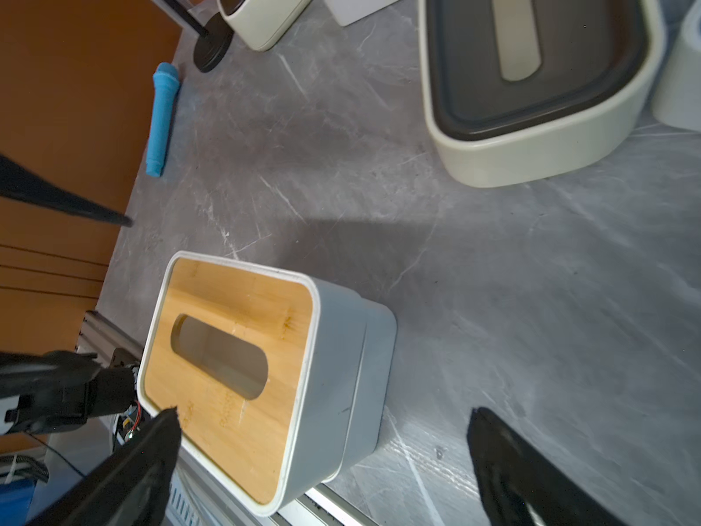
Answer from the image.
[request] How far does the camera sit from the surface at 618,278 in metres?
[reply] 0.206 m
[request] Say the depth of the surface at 260,335. Use metres.
[reply] 0.187 m
[request] How far back from the lens is the surface at 484,123 in metres?
[reply] 0.194 m
[request] What's the as-the-crow-flies distance from the surface at 260,335 to the surface at 180,102 in metres?
[reply] 0.633 m
[request] distance from camera to the surface at 340,92 in metres?
[reply] 0.362 m
[request] At what distance from the camera does the surface at 180,102 appear in metres?
[reply] 0.599 m
